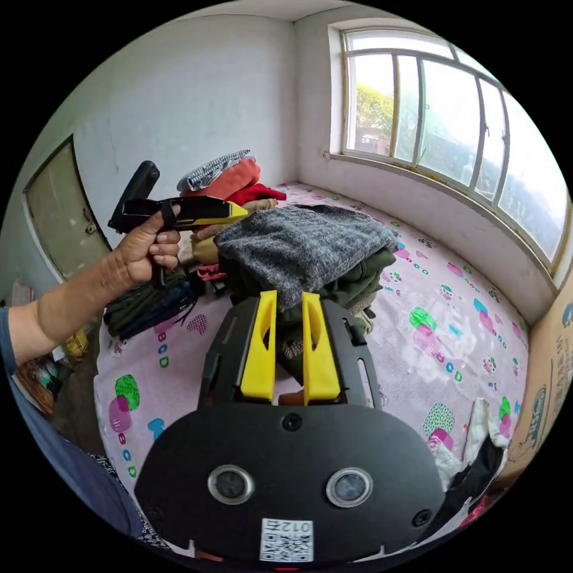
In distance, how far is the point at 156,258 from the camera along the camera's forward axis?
180 mm
